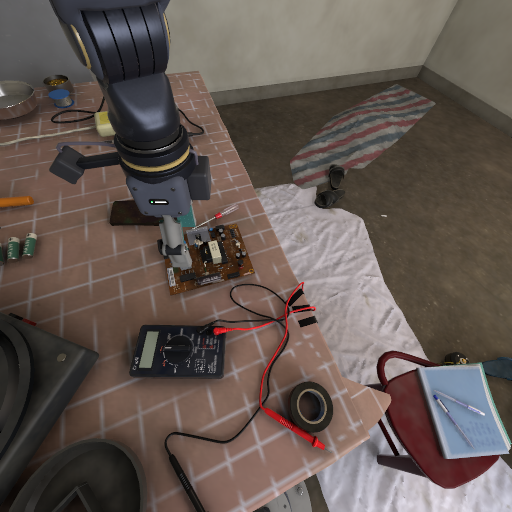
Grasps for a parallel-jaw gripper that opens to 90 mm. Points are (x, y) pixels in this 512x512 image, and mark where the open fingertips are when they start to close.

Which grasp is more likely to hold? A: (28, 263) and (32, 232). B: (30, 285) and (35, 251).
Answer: A

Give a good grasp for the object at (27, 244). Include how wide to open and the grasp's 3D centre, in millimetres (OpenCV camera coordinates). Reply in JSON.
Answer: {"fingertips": [[26, 264], [40, 230]], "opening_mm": 76, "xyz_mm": [-402, -16, 440]}

